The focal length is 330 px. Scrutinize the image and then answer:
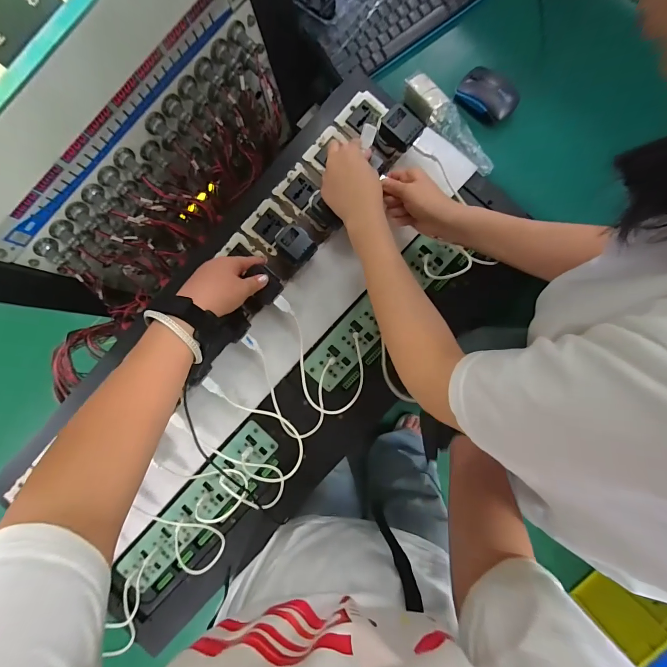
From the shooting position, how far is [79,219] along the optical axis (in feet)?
1.542

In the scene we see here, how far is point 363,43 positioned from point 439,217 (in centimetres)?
36.0

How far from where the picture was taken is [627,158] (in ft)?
0.901

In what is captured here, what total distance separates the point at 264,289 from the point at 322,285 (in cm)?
8.8

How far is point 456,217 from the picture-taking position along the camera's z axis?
381 mm

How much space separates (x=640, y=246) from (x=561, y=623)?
0.282m

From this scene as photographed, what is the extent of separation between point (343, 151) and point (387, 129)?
10.3 cm

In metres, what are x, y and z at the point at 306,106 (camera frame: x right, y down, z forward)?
(-0.051, -0.429, 0.631)

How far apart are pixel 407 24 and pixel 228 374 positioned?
0.615m

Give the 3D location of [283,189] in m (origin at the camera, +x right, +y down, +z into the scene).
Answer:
(-0.075, -0.217, 0.501)

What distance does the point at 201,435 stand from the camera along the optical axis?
492 mm

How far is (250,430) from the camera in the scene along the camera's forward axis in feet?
1.676

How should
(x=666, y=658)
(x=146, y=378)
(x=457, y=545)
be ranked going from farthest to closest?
(x=666, y=658) → (x=457, y=545) → (x=146, y=378)

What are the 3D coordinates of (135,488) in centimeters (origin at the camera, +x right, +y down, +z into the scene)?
(-17.2, 13.4, 28.8)

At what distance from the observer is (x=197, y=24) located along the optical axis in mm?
421

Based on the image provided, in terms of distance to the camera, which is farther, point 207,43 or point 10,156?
point 207,43

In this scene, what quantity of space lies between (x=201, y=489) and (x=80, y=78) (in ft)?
1.719

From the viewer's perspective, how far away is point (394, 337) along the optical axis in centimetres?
34.6

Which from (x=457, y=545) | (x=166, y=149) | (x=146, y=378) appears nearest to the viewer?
(x=146, y=378)

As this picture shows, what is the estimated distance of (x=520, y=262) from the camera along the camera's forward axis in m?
0.371

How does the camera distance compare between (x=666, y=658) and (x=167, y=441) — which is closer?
(x=167, y=441)

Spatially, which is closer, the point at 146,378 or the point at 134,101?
the point at 146,378

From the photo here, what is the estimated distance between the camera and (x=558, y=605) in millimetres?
255
